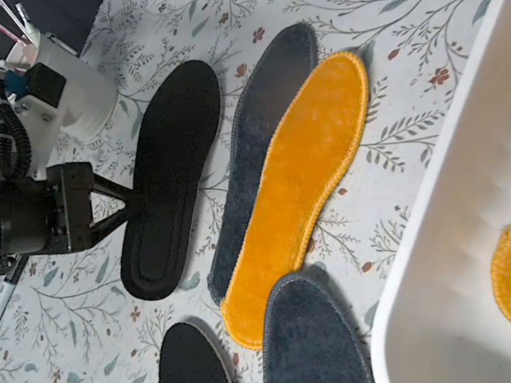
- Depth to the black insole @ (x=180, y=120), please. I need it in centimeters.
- 50.8 cm
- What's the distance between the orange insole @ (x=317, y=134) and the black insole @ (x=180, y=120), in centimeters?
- 18.6 cm
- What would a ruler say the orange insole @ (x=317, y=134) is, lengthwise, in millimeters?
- 233 mm
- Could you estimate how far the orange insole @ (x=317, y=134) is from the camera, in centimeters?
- 38.4 cm
